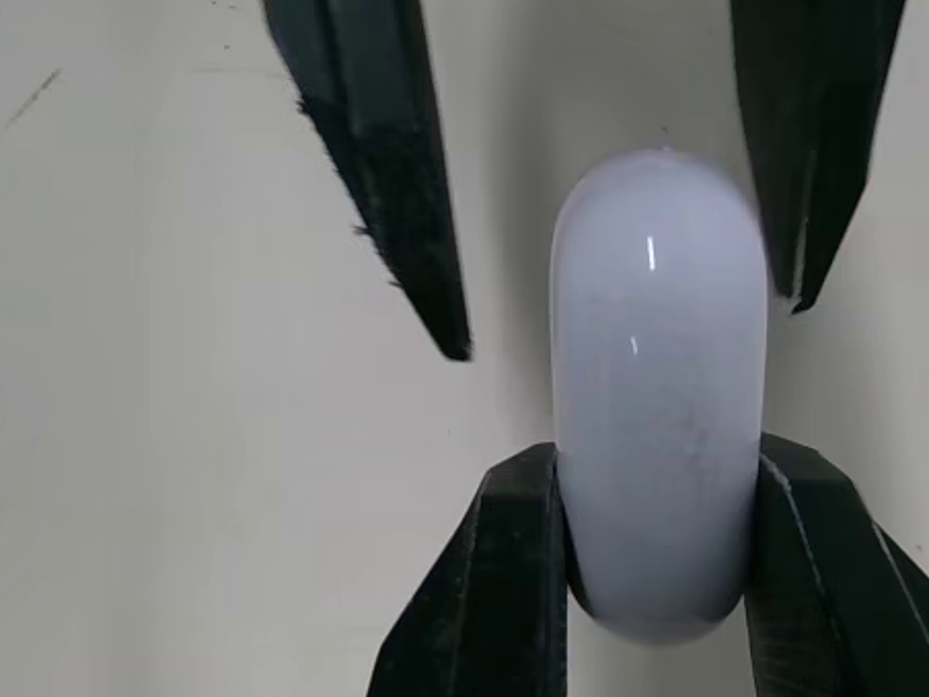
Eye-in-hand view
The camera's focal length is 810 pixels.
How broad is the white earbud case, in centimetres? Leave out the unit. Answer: 2.0
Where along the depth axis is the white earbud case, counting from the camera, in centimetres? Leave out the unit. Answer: 7.3
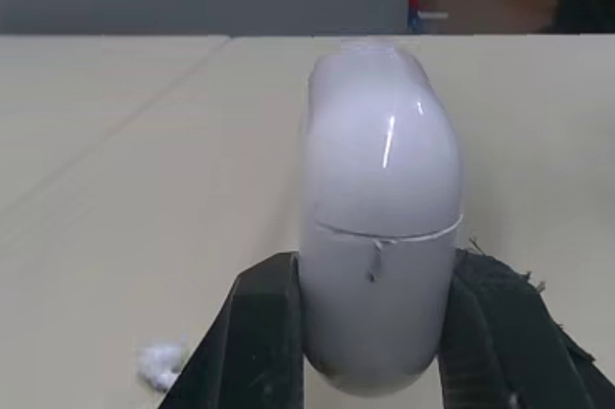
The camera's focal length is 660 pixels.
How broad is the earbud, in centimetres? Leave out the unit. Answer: 1.9
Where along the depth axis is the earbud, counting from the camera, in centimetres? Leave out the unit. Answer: 7.6
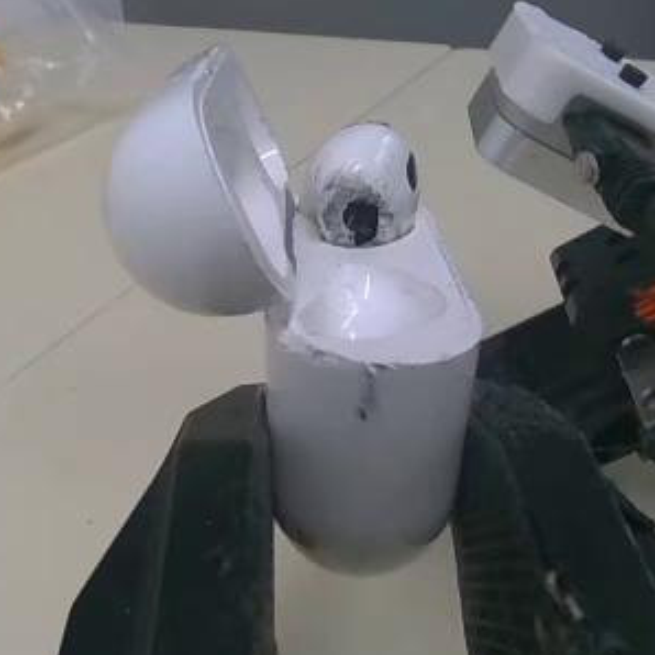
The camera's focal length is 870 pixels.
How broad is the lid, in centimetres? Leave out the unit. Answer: 1.8
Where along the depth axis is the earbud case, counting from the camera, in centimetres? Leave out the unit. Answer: 7.4
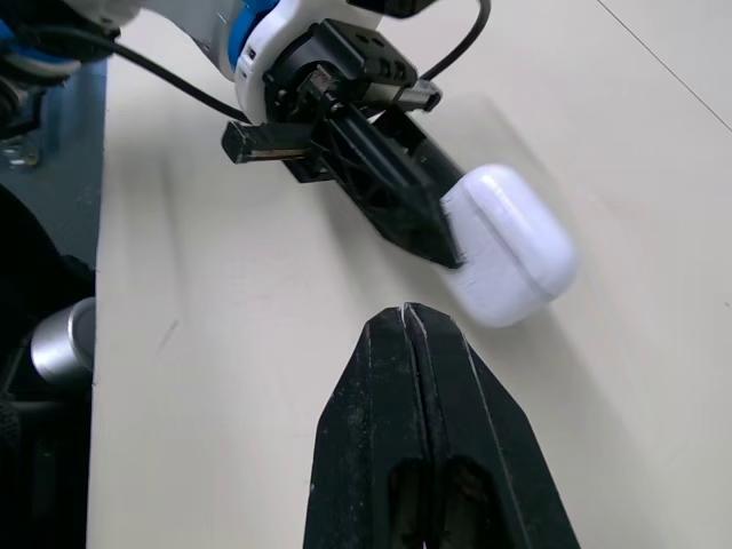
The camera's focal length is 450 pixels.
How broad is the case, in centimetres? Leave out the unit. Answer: 3.9
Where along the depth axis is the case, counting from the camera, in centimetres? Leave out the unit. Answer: 13.7
